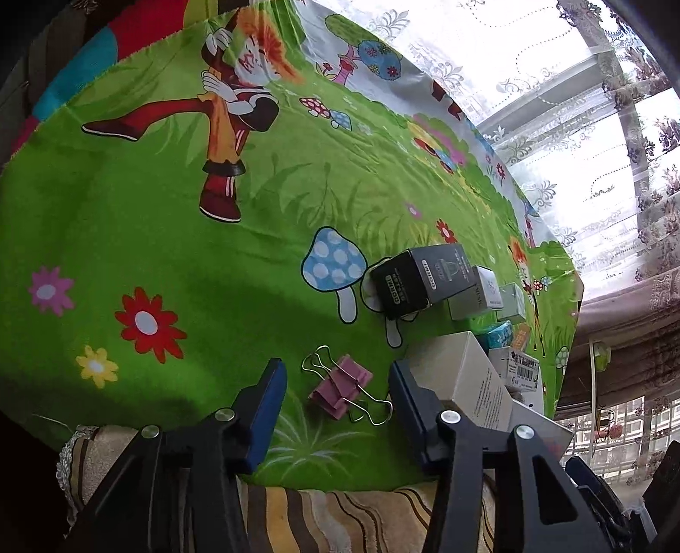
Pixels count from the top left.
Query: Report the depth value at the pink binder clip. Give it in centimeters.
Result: Close to 12.4 cm.
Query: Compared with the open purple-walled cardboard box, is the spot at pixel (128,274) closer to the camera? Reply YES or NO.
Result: I can't find the open purple-walled cardboard box in this picture.
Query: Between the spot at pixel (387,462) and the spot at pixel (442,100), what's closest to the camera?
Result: That's the spot at pixel (387,462).
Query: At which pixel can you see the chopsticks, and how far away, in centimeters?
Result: I can't spot any chopsticks.
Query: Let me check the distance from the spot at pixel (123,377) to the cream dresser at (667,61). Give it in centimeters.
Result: I can't tell, because I don't see any cream dresser.
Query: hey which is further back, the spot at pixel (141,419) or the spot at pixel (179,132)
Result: It would be the spot at pixel (179,132).
